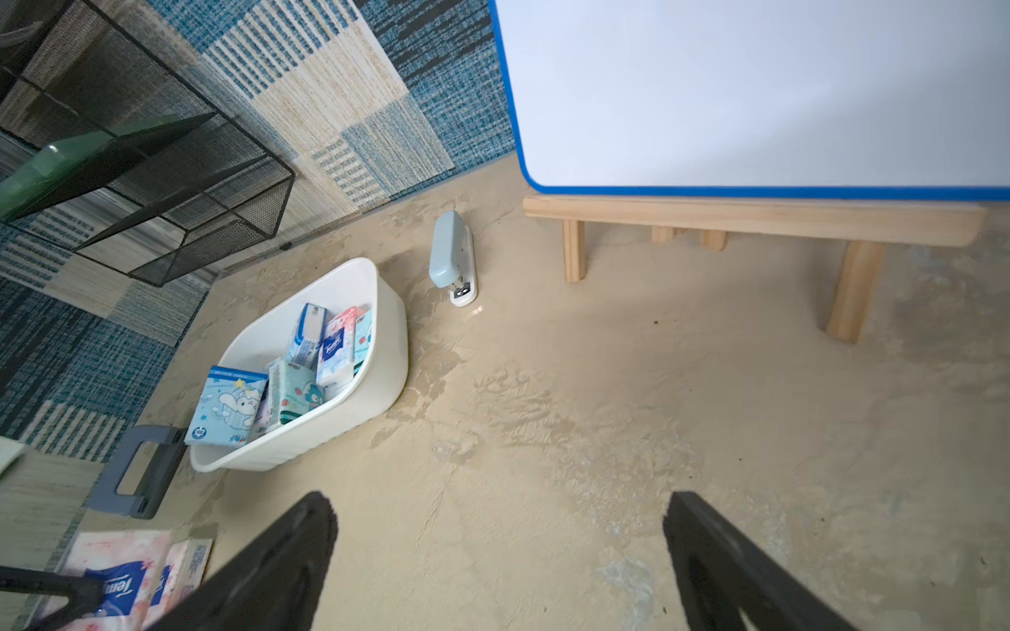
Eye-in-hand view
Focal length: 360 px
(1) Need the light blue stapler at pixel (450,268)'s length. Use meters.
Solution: 0.099 meters.
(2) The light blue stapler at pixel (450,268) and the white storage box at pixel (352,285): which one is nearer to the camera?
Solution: The light blue stapler is in front.
